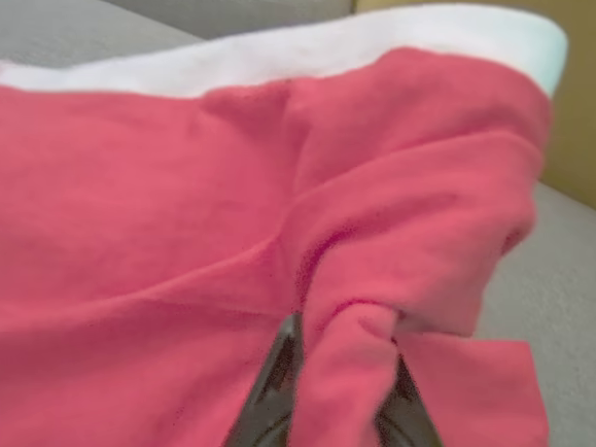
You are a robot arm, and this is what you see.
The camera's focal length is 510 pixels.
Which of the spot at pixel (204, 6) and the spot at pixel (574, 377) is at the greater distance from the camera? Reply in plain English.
The farther one is the spot at pixel (204, 6).

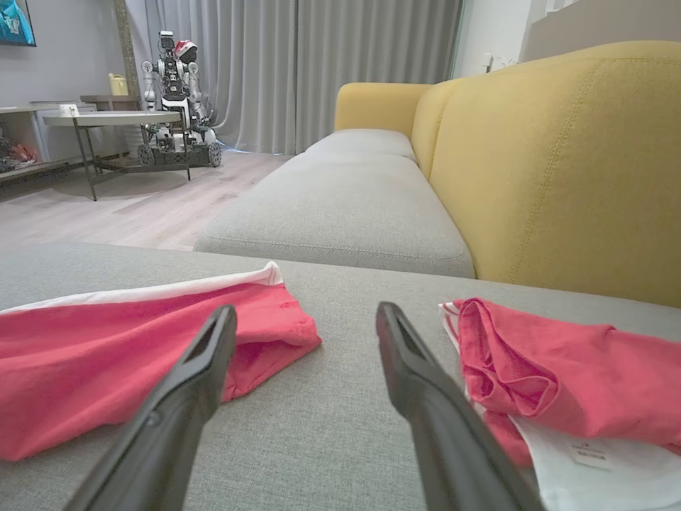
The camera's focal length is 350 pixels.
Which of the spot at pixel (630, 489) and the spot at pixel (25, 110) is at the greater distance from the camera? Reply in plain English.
The farther one is the spot at pixel (25, 110).

